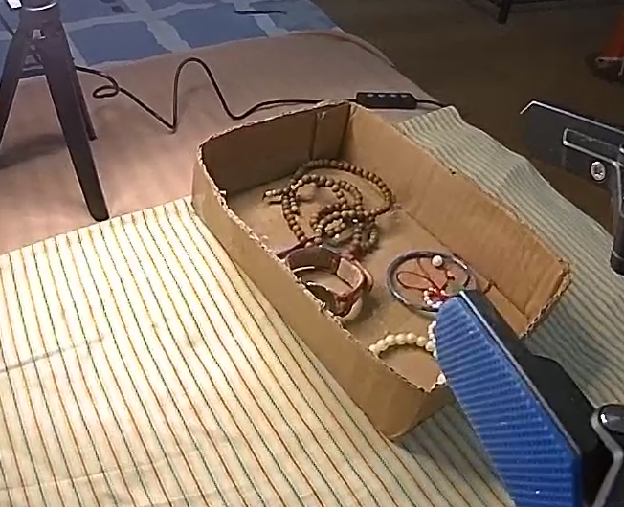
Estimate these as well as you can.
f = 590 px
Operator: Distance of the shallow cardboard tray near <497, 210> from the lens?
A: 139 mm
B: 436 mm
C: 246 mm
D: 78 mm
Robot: B
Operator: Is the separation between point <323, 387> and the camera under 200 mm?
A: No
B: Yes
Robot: A
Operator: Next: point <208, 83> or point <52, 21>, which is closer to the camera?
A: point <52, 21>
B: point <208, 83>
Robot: A
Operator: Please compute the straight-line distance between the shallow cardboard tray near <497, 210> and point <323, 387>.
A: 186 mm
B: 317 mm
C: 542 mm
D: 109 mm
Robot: A
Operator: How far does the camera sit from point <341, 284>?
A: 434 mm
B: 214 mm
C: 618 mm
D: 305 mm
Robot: A
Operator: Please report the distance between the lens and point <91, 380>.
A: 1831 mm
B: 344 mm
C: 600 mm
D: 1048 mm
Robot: B
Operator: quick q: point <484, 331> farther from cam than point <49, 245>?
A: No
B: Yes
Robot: A
